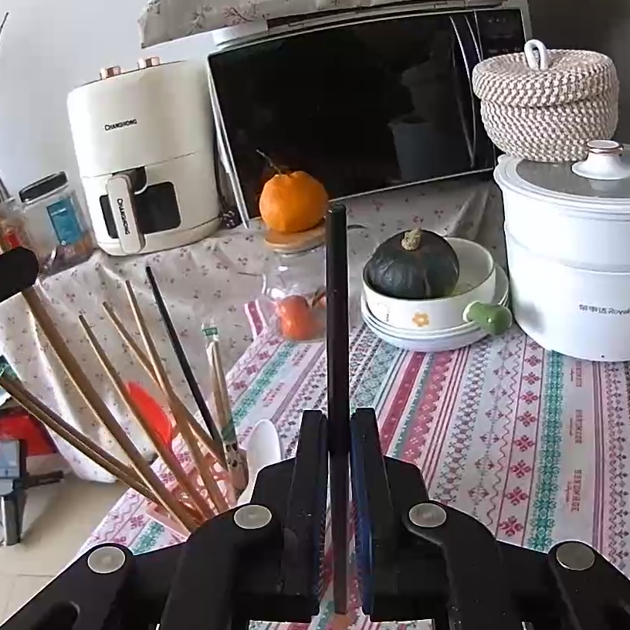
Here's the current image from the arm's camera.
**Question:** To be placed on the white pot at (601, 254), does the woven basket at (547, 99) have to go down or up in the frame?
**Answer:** Down.

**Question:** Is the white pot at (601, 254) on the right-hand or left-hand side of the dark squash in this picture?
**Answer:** Right.

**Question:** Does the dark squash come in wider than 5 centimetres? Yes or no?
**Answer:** Yes.

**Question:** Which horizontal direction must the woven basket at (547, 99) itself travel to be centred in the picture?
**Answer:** Left.

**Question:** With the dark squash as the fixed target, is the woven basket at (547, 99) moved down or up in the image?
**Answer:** Down.

